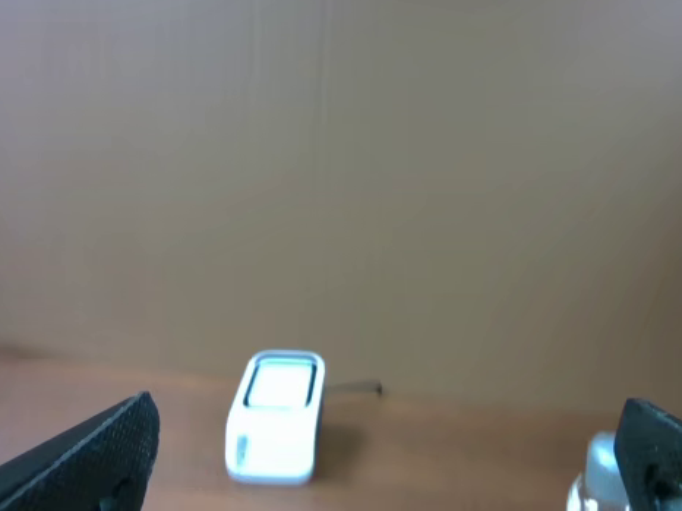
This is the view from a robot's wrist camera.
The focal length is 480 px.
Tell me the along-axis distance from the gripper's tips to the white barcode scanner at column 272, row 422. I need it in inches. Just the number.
11.2
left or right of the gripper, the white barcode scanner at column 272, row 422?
left
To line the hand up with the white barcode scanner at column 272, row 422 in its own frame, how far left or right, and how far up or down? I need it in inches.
4.6 to the left and 11.2 down
